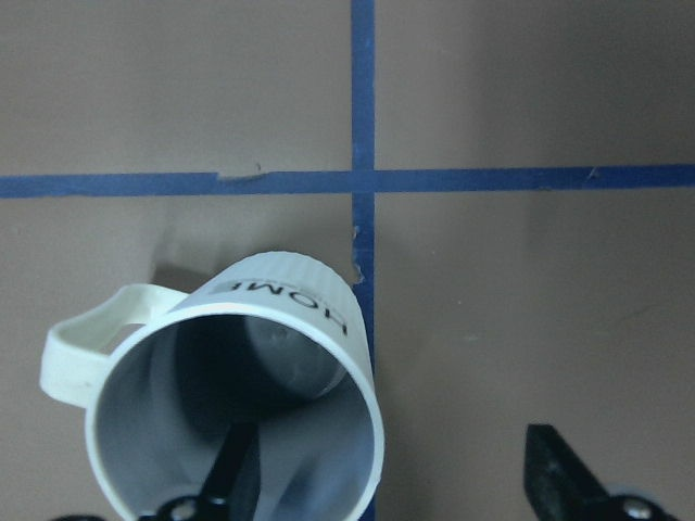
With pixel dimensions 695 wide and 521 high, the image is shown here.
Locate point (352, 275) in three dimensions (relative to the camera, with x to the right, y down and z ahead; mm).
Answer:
(1, 6, 227)

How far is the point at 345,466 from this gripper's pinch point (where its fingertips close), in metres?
0.022

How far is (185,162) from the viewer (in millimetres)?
216

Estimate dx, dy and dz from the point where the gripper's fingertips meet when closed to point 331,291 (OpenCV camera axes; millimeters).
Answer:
(-19, -47, 29)

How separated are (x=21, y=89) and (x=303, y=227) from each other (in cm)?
13.1

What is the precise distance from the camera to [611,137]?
0.707 ft

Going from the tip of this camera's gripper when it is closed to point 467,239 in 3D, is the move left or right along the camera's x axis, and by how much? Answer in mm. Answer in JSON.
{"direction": "right", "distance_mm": 40}

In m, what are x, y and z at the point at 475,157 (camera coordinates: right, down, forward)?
(0.054, -0.045, 0.217)

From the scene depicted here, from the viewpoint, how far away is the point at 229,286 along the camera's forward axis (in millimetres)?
160

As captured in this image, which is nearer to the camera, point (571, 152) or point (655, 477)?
point (571, 152)

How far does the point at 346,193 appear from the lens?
0.220 m

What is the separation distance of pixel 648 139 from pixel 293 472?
201 millimetres

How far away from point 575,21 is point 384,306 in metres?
0.144

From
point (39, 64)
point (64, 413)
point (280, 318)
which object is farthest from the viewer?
point (64, 413)

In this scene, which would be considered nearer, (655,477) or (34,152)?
(34,152)

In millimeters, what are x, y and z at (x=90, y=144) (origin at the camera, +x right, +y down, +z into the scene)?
(-111, -50, 214)

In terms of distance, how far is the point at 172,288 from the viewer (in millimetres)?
228

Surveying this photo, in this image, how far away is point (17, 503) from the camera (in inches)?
9.84

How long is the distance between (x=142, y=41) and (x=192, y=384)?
5.65 inches

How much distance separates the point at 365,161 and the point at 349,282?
54mm

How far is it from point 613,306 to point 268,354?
16.0cm

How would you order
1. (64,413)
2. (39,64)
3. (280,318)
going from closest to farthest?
(280,318)
(39,64)
(64,413)

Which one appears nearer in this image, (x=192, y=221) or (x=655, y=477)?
(x=192, y=221)

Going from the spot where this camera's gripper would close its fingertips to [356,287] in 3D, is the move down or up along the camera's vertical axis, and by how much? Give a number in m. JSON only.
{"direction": "up", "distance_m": 0.046}

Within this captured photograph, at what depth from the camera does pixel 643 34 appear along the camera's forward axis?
207mm

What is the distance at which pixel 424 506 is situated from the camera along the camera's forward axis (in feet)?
0.825

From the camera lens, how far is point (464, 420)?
9.53 inches
